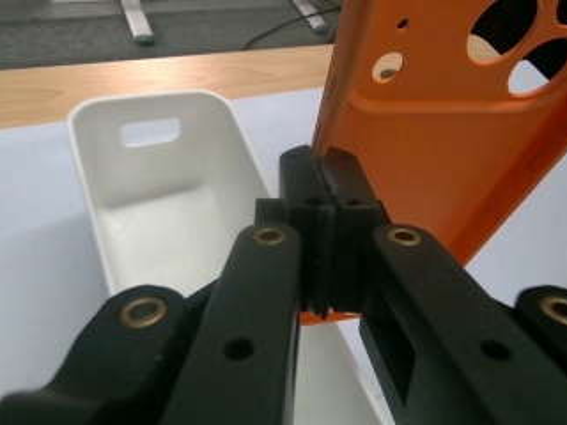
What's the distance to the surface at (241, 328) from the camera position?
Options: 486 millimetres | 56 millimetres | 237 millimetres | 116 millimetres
56 millimetres
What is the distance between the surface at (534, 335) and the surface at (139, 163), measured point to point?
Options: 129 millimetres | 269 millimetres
269 millimetres
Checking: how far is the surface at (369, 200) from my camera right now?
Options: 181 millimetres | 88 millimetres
88 millimetres
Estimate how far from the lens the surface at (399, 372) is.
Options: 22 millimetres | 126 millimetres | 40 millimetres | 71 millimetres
71 millimetres
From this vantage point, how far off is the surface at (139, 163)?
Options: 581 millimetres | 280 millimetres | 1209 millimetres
280 millimetres
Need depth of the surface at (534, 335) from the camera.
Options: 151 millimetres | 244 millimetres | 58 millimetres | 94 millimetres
58 millimetres
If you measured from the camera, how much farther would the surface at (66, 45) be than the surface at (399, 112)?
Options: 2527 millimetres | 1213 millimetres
1213 millimetres
